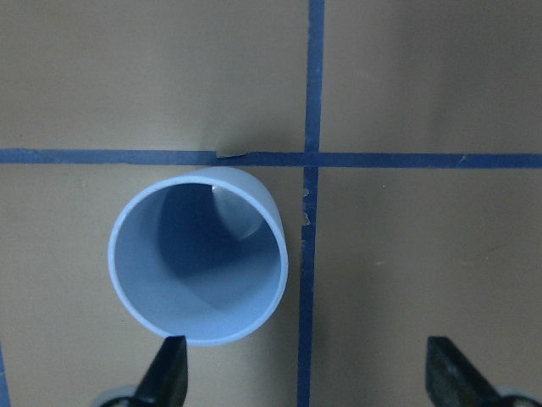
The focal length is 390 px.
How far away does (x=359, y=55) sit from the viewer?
0.247m

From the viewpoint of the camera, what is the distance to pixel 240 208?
0.888 feet

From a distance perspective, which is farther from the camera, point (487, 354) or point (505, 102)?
point (487, 354)

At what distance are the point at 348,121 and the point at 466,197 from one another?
0.315ft

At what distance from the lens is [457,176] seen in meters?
0.264

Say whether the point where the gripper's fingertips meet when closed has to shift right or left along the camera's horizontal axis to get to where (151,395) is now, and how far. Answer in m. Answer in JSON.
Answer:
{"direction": "left", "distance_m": 0.047}

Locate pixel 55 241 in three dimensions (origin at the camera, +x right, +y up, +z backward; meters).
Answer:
(-0.157, -0.026, -0.283)

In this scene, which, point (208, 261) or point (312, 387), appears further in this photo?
point (312, 387)

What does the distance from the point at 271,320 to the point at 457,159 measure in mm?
174

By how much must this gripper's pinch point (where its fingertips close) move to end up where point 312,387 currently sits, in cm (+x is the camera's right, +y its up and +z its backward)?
(1.8, -8.6, -14.7)

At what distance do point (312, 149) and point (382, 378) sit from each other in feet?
0.608

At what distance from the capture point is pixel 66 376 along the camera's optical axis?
311mm

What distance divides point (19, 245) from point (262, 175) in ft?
0.606

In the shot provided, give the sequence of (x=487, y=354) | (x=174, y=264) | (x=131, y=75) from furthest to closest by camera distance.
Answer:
(x=487, y=354)
(x=131, y=75)
(x=174, y=264)

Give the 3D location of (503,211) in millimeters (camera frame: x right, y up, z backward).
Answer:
(158, -4, -269)

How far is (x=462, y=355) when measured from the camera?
129 mm

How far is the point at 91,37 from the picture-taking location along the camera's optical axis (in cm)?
24.8

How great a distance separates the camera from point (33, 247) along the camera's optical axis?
0.284 metres

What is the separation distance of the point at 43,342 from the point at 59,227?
9.7cm

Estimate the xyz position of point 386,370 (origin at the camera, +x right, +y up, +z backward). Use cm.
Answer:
(8.7, -12.7, -30.2)

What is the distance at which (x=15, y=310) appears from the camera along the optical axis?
298 millimetres

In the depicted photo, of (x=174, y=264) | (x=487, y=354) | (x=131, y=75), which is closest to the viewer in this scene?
(x=174, y=264)

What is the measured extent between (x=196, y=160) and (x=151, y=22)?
0.090 metres

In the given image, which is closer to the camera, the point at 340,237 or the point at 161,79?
the point at 161,79

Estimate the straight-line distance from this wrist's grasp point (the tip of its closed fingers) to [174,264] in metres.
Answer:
0.104

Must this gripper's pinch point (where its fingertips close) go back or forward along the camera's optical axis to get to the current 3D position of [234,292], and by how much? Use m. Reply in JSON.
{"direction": "forward", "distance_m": 0.067}

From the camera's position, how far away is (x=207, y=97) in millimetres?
256
